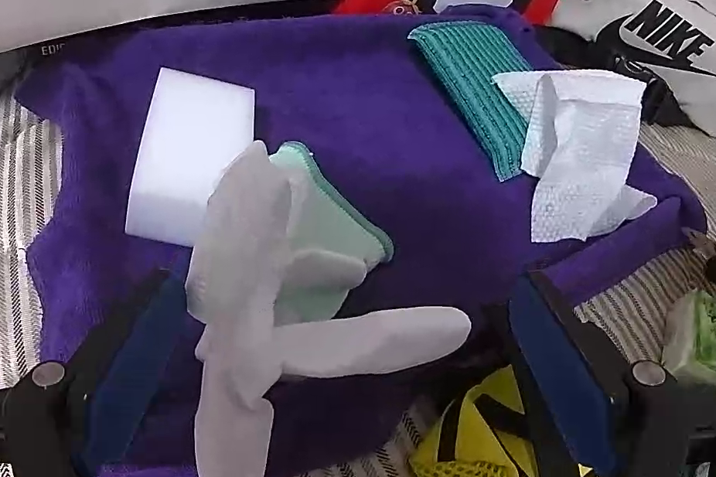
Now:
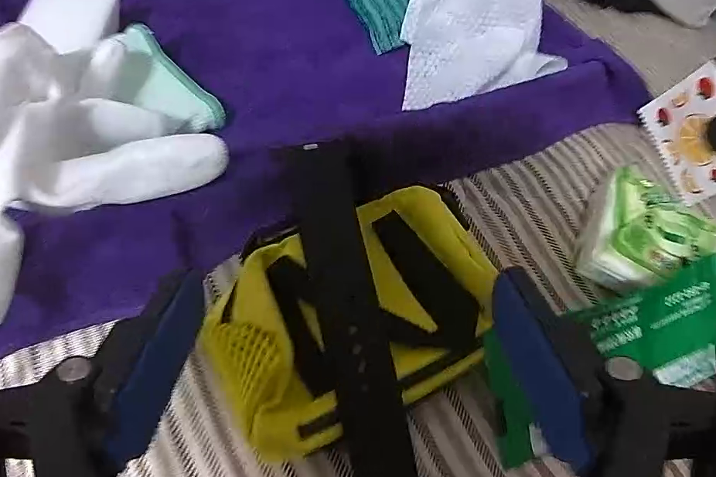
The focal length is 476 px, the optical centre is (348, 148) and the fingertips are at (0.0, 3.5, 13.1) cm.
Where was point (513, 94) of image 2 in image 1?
[626, 232]
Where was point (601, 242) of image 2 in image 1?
[687, 354]
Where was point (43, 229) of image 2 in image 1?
[282, 397]
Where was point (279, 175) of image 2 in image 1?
[488, 326]
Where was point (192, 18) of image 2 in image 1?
[323, 129]
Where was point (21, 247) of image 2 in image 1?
[271, 427]
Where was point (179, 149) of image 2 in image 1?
[431, 320]
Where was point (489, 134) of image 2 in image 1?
[607, 267]
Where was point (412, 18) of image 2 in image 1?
[533, 150]
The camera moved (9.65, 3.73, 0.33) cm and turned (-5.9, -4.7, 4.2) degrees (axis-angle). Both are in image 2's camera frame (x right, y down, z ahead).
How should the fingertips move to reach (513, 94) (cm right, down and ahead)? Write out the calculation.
In image 1: (626, 232)
Lens distortion: too large to triangulate
Depth by eye ≈ 20.8 cm
Right of the camera ≈ 7.6 cm
Down from the camera ≈ -2.5 cm
From the fingertips = (right, down, depth) - fingertips = (7.6, -2.5, 20.8) - (0.0, 3.5, 13.1) = (7.6, -6.0, 7.7) cm
Between the fingers? no
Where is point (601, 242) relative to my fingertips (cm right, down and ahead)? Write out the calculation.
In image 1: (687, 354)
Lens distortion: too large to triangulate
Depth by eye ≈ 18.1 cm
Right of the camera ≈ 10.9 cm
Down from the camera ≈ 4.1 cm
From the fingertips = (right, down, depth) - fingertips = (10.9, 4.1, 18.1) - (0.0, 3.5, 13.1) = (10.9, 0.6, 5.0) cm
Between the fingers? no
